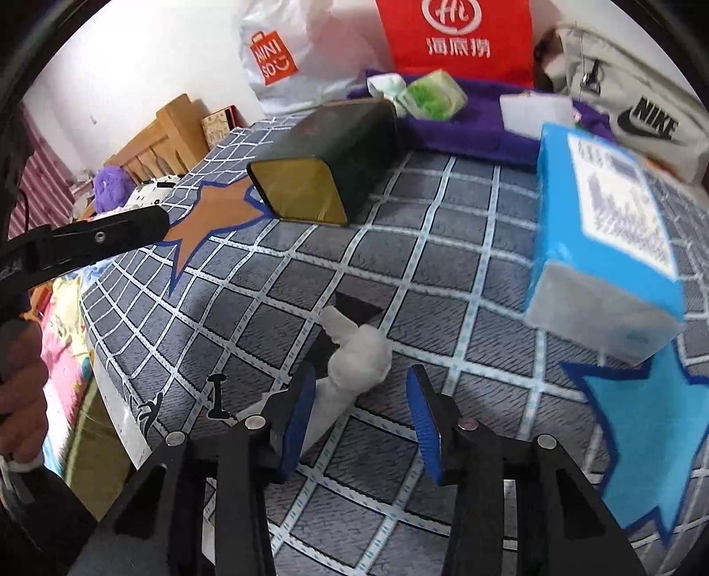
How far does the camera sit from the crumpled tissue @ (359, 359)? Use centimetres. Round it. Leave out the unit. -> 11
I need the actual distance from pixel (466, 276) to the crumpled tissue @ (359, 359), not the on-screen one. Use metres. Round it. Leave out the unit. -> 0.08
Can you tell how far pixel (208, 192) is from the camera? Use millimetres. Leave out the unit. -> 295
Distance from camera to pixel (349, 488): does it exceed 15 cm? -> No
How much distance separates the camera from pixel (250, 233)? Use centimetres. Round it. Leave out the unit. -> 22
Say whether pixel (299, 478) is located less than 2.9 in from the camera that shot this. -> No
